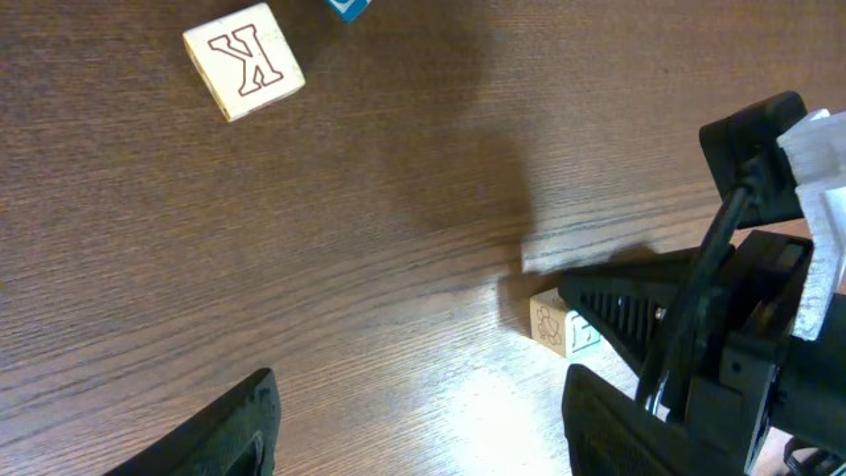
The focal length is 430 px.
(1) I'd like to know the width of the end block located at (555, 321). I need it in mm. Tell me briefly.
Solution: The real width of the end block located at (555, 321) is roughly 39 mm.
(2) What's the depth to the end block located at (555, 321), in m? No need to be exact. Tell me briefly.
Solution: Measured from the camera, the end block located at (555, 321) is 0.24 m away.
